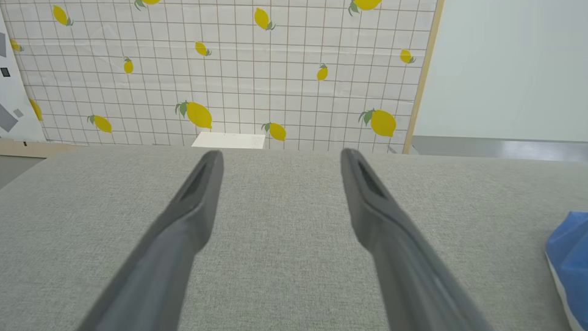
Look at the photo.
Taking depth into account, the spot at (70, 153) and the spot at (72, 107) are 64.7 centimeters apart.
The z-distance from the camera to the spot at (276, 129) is 97.4 centimeters.
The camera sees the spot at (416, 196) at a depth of 36.2 centimeters.
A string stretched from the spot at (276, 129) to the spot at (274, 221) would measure 68.9 centimeters.
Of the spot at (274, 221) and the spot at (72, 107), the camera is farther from the spot at (72, 107).
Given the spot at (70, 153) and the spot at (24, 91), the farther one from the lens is the spot at (24, 91).
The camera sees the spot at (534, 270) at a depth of 27.9 centimeters.
